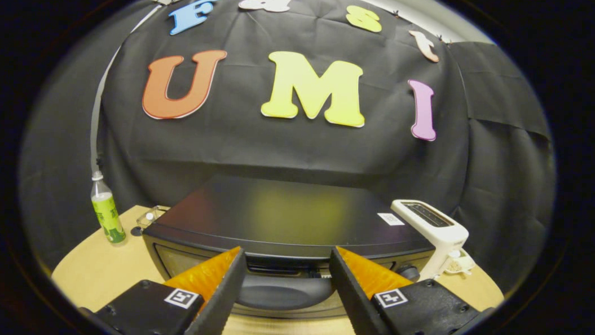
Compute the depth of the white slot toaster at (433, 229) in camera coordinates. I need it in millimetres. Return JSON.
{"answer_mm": 236}
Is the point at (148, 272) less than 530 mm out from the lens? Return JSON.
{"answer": true}
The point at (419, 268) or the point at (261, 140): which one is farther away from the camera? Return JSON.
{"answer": "point at (261, 140)"}
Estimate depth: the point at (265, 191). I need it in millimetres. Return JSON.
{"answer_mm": 277}
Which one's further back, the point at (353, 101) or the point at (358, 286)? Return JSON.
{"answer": "point at (353, 101)"}
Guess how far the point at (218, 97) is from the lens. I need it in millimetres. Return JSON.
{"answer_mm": 500}
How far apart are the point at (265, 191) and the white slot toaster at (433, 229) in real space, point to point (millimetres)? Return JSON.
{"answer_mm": 298}
